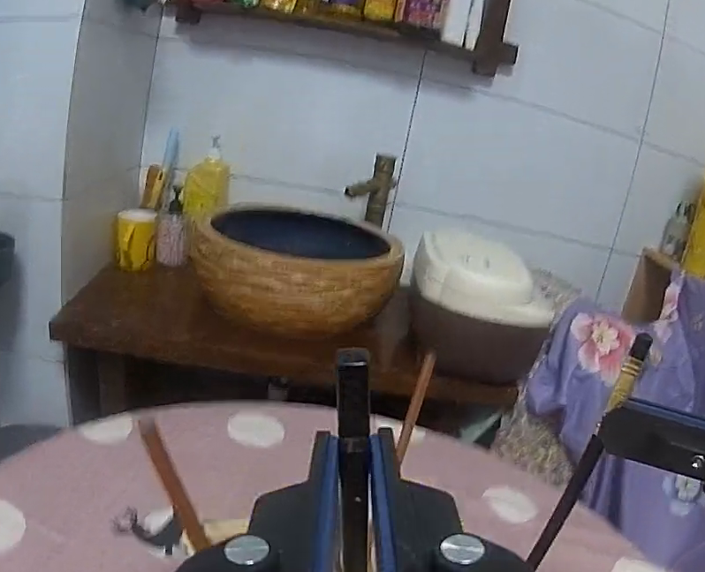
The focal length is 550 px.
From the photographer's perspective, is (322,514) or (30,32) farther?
(30,32)

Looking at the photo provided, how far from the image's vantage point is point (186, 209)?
3.663 ft

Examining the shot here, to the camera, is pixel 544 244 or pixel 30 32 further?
pixel 544 244

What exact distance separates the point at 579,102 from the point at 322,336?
83.7 centimetres

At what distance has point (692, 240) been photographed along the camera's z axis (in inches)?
43.40

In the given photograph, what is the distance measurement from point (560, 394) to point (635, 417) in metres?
0.749

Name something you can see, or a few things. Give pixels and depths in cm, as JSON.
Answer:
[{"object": "rice cooker", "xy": [477, 289], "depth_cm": 78.4}, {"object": "black chopstick", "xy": [353, 412], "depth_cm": 11.4}, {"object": "woven basin", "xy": [300, 271], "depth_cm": 81.3}, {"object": "pink dotted table", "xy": [18, 536], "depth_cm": 38.6}]

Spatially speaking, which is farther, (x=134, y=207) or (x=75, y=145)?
(x=134, y=207)

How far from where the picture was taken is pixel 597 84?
1.151 m

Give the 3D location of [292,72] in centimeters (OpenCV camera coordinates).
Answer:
(-13.0, -46.6, 111.3)

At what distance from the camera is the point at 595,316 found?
916 mm

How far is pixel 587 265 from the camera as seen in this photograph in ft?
4.307

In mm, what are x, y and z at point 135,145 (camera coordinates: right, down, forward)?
(-471, -310, 1086)

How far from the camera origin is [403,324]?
1.024 m

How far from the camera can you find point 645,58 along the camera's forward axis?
112.6cm

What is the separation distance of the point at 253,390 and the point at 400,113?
67.1 cm

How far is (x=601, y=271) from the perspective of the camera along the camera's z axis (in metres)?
1.319

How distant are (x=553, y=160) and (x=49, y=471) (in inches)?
46.96
